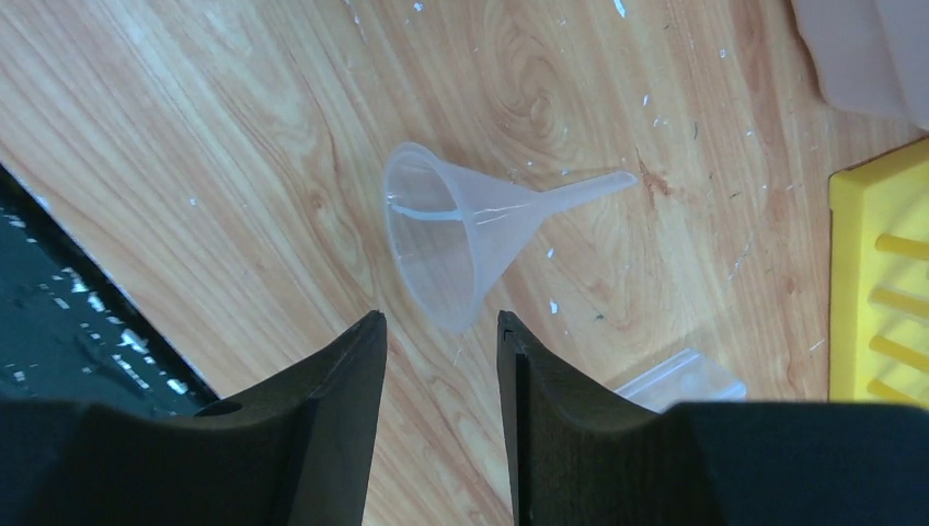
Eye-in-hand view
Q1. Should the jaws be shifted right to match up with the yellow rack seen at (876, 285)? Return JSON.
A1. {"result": true}

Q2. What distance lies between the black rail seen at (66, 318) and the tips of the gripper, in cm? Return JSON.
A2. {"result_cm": 13.1}

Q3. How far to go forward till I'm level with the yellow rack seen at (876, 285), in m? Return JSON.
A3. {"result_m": 0.070}

